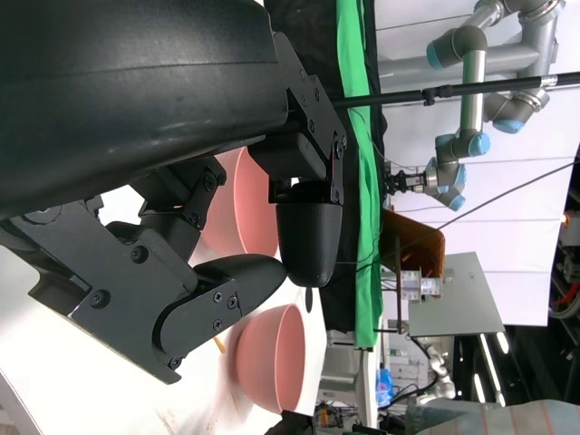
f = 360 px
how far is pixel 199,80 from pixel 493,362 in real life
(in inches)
Best guess: 242.7 in.
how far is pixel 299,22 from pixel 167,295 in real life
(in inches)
Best guess: 33.2 in.
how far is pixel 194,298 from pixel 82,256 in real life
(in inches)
Best guess: 1.4 in.
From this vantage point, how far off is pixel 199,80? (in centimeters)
It's 7.3 cm away.
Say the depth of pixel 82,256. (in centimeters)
Maybe 7.3 cm.
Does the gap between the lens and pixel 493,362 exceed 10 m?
No.
